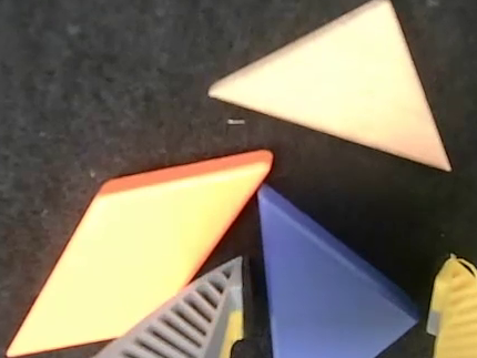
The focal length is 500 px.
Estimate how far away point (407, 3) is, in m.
0.090
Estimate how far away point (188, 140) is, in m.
0.102
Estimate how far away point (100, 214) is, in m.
0.097
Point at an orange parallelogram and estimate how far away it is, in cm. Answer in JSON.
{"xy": [143, 253], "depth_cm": 10.1}
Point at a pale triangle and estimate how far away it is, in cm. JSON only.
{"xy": [347, 87], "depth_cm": 9.0}
